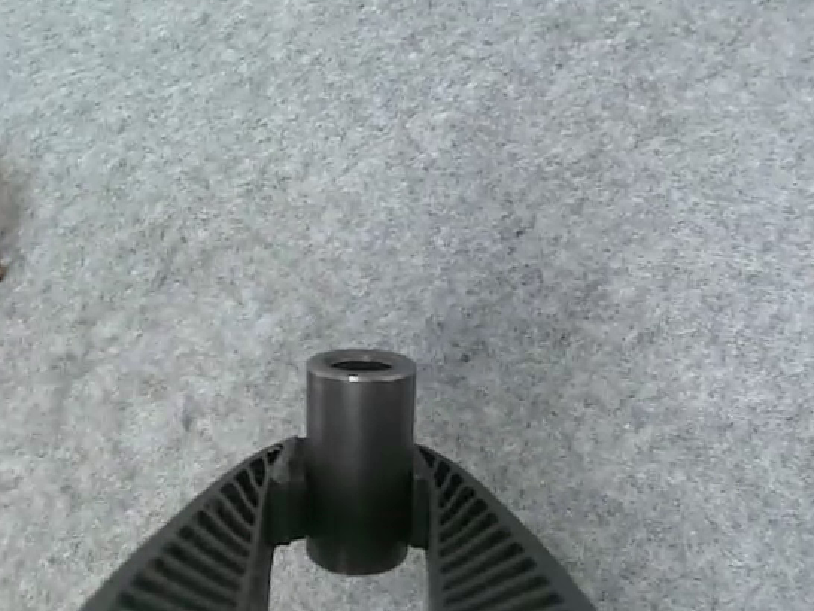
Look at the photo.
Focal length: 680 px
* **the upright black cylindrical sleeve at x=360, y=418 width estimate:** 0.019 m.
* **max dimension of the upright black cylindrical sleeve at x=360, y=418:** 0.043 m.
